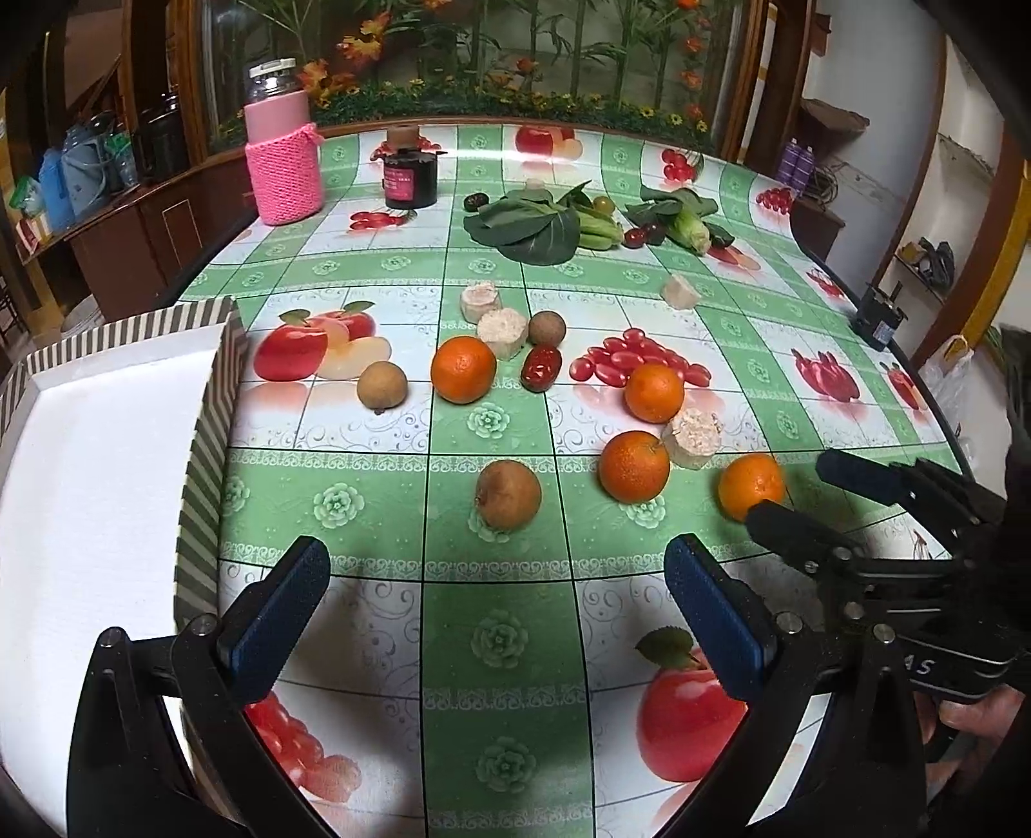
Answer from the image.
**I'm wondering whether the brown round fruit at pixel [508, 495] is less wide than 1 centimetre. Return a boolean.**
False

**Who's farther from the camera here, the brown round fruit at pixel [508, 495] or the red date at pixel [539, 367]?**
red date

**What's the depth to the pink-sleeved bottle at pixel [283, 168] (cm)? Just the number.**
29.3

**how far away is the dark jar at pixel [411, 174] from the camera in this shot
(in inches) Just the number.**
13.1

